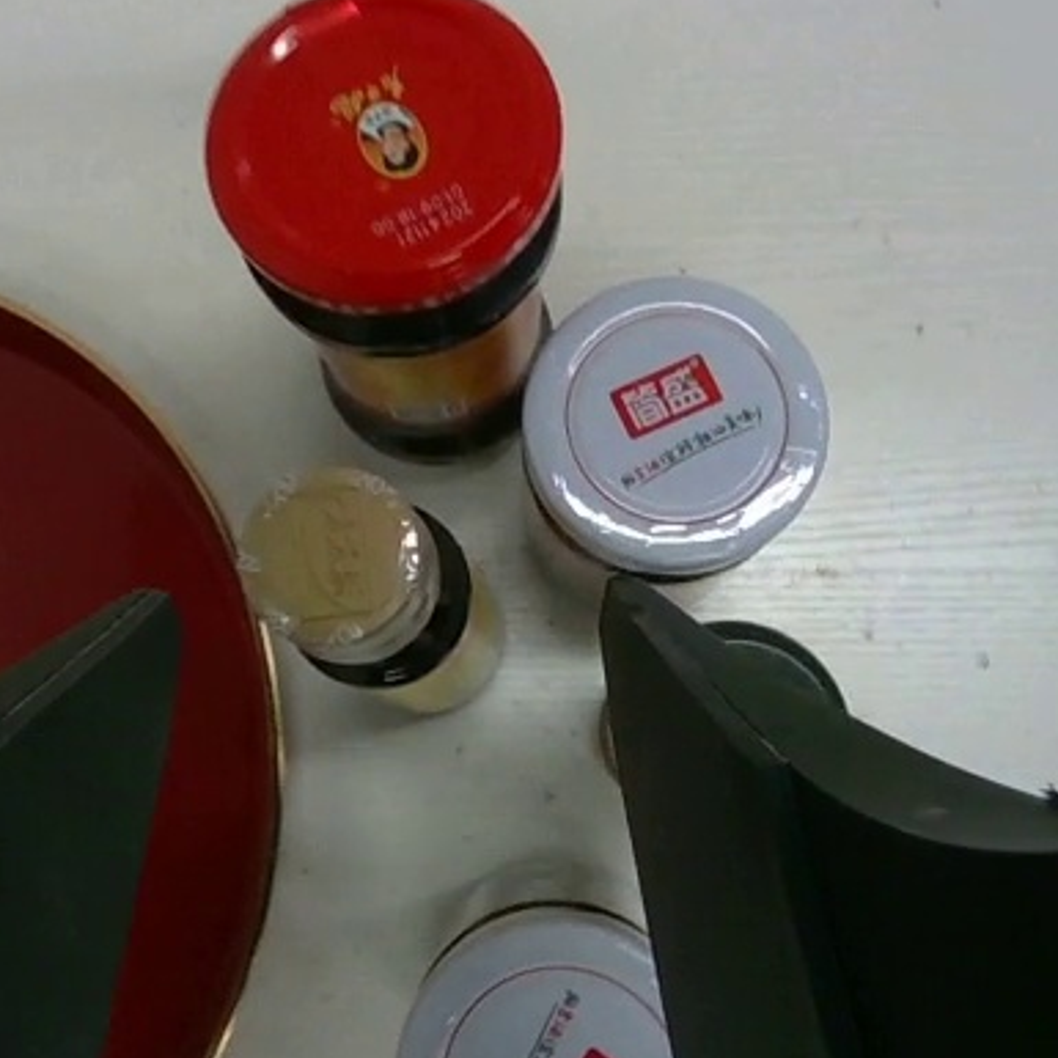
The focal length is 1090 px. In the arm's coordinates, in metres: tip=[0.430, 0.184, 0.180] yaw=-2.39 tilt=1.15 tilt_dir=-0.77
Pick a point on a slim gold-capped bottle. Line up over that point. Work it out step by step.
Slim gold-capped bottle: at (336, 564)
Going straight down, the gripper lands at: (403, 629)
Error right in the image ≈ -0.009 m
Error up in the image ≈ 0.008 m
Image right, in the arm's axes = (cos(yaw), sin(yaw)) = (cos(-2.39), sin(-2.39)) = (-0.731, -0.683)
Image up, in the arm's axes = (-sin(yaw), cos(yaw)) = (0.683, -0.731)
Move = error right × image right + error up × image up = -0.009 × (-0.731, -0.683) + 0.008 × (0.683, -0.731) = (0.012, 0.000) m
Target = tip + move = (0.430, 0.184) + (0.012, 0.000) = (0.442, 0.184) m
Length of the move = √(0.012² + 0.000²) = 0.012 m
Lined up before the move (within 0.02 m)? 0.012 < 0.02, so yes
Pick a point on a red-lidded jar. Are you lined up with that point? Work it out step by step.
Red-lidded jar: at (383, 149)
Going straight down, the gripper lands at: (403, 629)
Error right in the image ≈ -0.004 m
Error up in the image ≈ 0.087 m
Image right, in the arm's axes = (cos(yaw), sin(yaw)) = (cos(-2.39), sin(-2.39)) = (-0.731, -0.683)
Image up, in the arm's axes = (-sin(yaw), cos(yaw)) = (0.683, -0.731)
Move = error right × image right + error up × image up = -0.004 × (-0.731, -0.683) + 0.087 × (0.683, -0.731) = (0.062, -0.061) m
Target = tip + move = (0.430, 0.184) + (0.062, -0.061) = (0.492, 0.123) m
Length of the move = √(0.062² + (-0.061)²) = 0.087 m
Lined up (within 0.02 m)? 0.087 ≥ 0.02, so no
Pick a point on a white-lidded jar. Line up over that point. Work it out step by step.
White-lidded jar: at (671, 421)
Going straight down, the gripper lands at: (403, 629)
Error right in the image ≈ 0.049 m
Error up in the image ≈ 0.047 m
Image right, in the arm's axes = (cos(yaw), sin(yaw)) = (cos(-2.39), sin(-2.39)) = (-0.731, -0.683)
Image up, in the arm's axes = (-sin(yaw), cos(yaw)) = (0.683, -0.731)
Move = error right × image right + error up × image up = 0.049 × (-0.731, -0.683) + 0.047 × (0.683, -0.731) = (-0.004, -0.068) m
Target = tip + move = (0.430, 0.184) + (-0.004, -0.068) = (0.426, 0.116) m
Length of the move = √((-0.004)² + (-0.068)²) = 0.068 m
Lined up before the move (within 0.02 m)? 0.068 ≥ 0.02, so no
